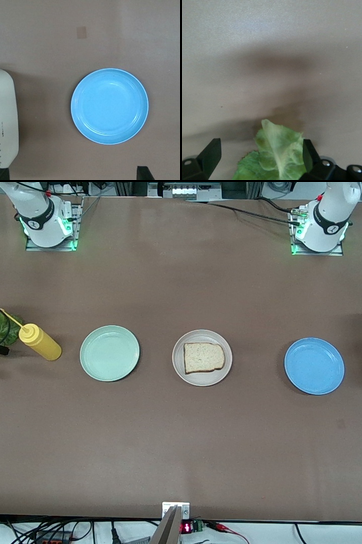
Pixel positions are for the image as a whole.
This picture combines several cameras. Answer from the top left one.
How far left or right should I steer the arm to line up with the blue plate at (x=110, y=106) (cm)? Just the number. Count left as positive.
-6.6
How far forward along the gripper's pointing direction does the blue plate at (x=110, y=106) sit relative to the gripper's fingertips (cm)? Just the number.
39.6
